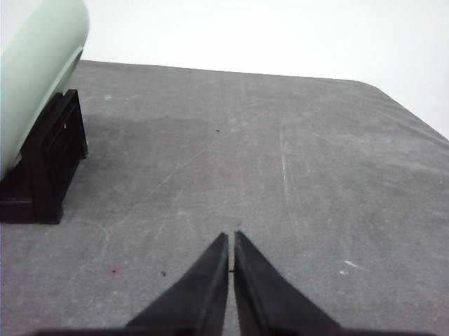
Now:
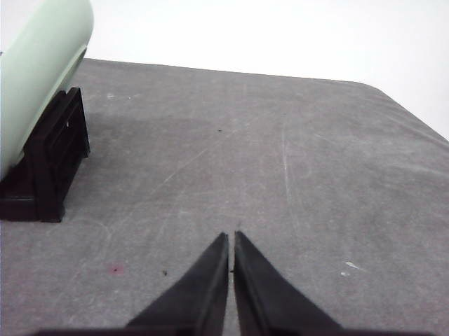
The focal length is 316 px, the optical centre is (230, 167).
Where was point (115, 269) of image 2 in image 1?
[114, 271]
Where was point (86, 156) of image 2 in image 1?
[84, 157]
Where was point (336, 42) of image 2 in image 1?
[333, 41]
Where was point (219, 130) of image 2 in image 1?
[218, 130]
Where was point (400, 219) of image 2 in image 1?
[399, 217]
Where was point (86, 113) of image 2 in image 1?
[84, 114]
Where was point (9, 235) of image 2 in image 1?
[7, 237]
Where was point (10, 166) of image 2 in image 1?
[7, 169]
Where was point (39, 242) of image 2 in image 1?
[38, 244]
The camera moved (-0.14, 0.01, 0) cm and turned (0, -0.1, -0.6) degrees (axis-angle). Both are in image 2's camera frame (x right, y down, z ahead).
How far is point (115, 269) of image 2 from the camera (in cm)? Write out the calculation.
In image 1: (114, 271)
Lens distortion: small
Corrected for the turn = (114, 271) rotated by (0, 0.1, 0.6) degrees = (114, 270)
Disparity in x = 114 − 115 = -1 px, too small to triangulate
Depth by eye ≈ 24.1 cm
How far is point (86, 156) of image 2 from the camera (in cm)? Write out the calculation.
In image 1: (84, 157)
Lens distortion: small
Corrected for the turn = (84, 157) rotated by (0, 0.1, 0.6) degrees = (85, 155)
Disparity in x = 85 − 86 = -1 px, too small to triangulate
Depth by eye ≈ 36.2 cm
